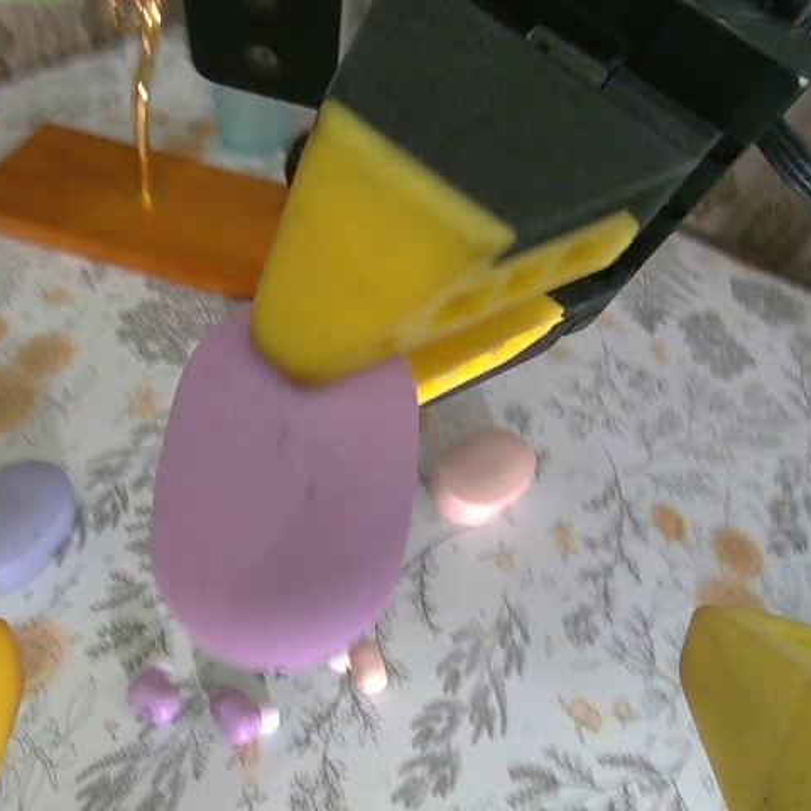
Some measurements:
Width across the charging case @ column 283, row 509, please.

4.0 cm

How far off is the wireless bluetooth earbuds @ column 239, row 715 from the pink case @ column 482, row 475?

16.1 cm

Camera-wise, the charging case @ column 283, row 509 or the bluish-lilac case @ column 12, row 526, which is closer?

the charging case

